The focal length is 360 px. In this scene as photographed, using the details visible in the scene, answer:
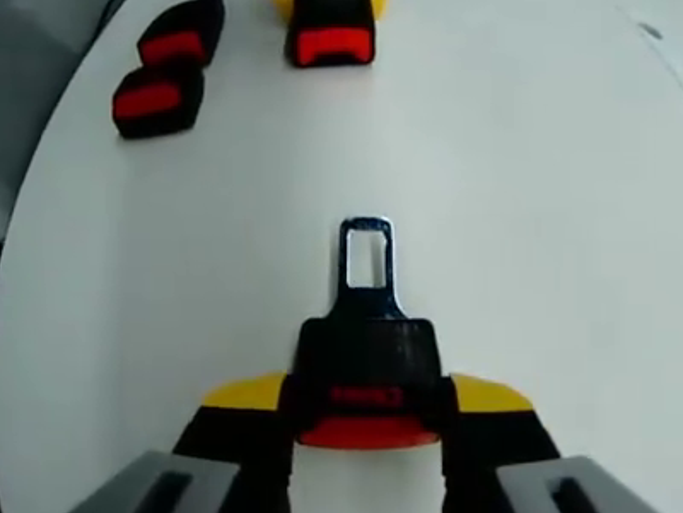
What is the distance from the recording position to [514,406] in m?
0.084

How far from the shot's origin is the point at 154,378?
0.450 feet

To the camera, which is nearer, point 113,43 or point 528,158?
point 528,158

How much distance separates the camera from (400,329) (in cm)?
12.4

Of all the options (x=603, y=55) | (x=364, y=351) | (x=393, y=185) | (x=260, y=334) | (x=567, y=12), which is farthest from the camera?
(x=567, y=12)

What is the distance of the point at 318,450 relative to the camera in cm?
12.7

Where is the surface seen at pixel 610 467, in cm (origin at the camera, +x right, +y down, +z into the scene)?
(12.4, 10.5, 11.3)

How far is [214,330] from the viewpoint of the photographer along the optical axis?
0.145 metres

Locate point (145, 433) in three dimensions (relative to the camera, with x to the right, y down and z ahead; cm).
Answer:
(-8.5, 8.0, 12.8)

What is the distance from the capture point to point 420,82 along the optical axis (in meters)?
0.195

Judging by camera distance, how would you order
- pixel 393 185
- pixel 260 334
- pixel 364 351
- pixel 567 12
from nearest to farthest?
1. pixel 364 351
2. pixel 260 334
3. pixel 393 185
4. pixel 567 12

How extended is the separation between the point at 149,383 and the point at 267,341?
2.32 inches

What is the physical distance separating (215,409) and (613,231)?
0.657 feet

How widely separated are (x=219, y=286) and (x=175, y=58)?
5.89 inches

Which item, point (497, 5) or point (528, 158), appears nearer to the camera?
point (528, 158)

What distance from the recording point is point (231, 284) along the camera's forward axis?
153 millimetres

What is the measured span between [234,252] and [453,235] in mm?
99

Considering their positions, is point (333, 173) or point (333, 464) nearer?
point (333, 464)

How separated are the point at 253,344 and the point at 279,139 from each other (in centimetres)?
10.5

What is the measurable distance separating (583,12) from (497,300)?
0.335 metres

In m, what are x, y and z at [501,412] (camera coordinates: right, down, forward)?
(0.041, 0.042, 0.082)

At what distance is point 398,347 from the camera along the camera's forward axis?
4.70 inches

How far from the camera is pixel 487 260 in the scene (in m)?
0.153
